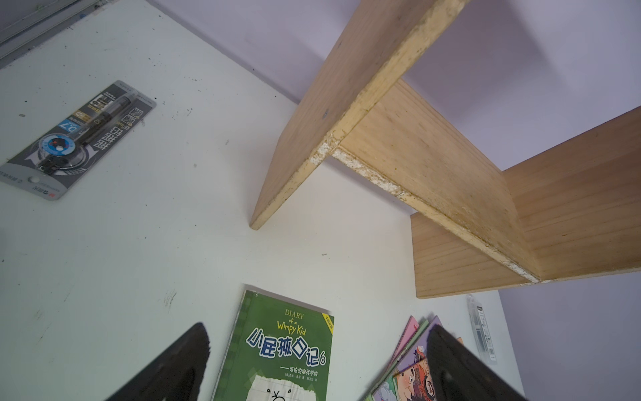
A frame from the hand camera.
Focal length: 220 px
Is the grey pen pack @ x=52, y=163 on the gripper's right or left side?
Left.
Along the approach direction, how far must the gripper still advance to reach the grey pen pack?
About 18.5 centimetres.
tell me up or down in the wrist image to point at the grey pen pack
Up.
